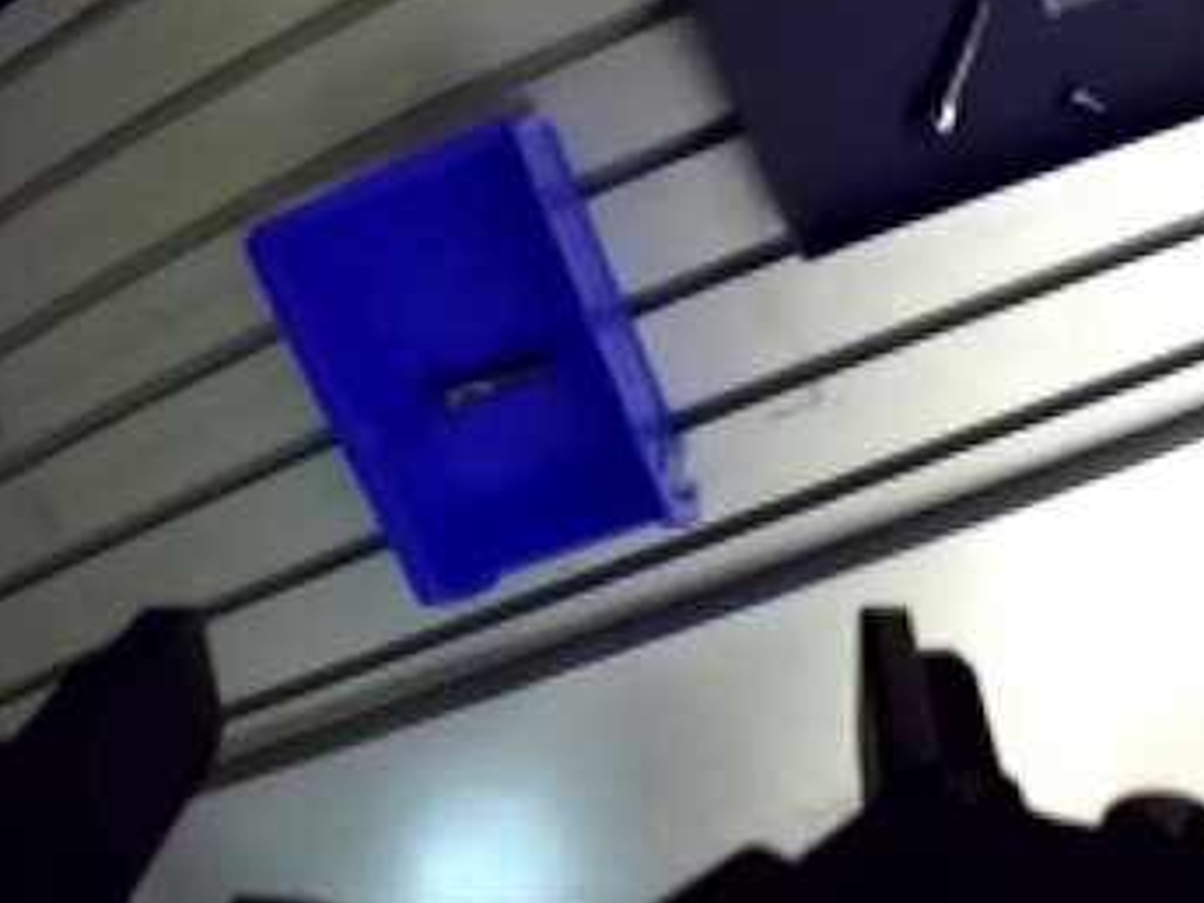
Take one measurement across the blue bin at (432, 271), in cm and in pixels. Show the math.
True span ~ 15.9 cm
Opposite edges: (393, 171), (554, 555)
Span in the image = sqrt((554 - 393)**2 + (555 - 171)**2) = 416 px
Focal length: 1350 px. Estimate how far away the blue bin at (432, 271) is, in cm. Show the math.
Depth = focal length * true span / span in the image = 1350 * 15.9 / 416 = 51.6 cm
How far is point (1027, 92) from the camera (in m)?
0.469
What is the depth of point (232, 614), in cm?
56.8
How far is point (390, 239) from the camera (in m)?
0.495
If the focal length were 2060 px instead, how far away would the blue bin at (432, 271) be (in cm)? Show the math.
Depth = focal length * true span / span in the image = 2060 * 15.9 / 416 = 78.7 cm
